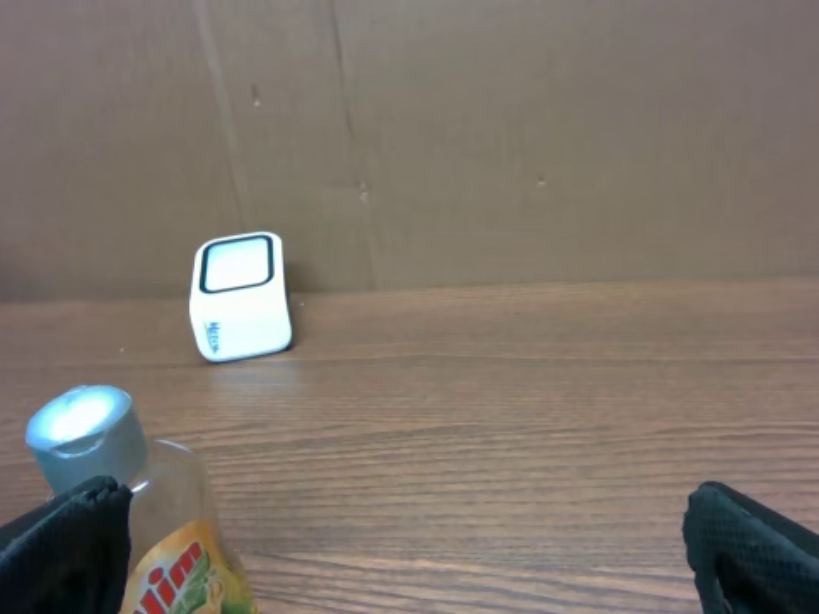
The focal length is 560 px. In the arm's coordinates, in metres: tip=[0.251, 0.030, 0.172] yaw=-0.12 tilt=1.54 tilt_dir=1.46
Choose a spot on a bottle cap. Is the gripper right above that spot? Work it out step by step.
Bottle cap: at (82, 435)
Spot straight below the gripper: below the image
Gap right in the image ~ -0.117 m
Gap up in the image ~ 0.073 m
Image right, in the arm's axes = (cos(yaw), sin(yaw)) = (cos(-0.12), sin(-0.12)) = (0.993, -0.120)
Image up, in the arm's axes = (-sin(yaw), cos(yaw)) = (0.120, 0.993)
Move = gap right * image right + gap up * image up = -0.117 * (0.993, -0.120) + 0.073 * (0.120, 0.993) = (-0.107, 0.087) m
Target = tip + move = (0.251, 0.030) + (-0.107, 0.087) = (0.144, 0.117) m
Length of the move = sqrt((-0.107)**2 + 0.087**2) = 0.138 m
Lined up (within 0.02 m)? 0.138 >= 0.02, so no
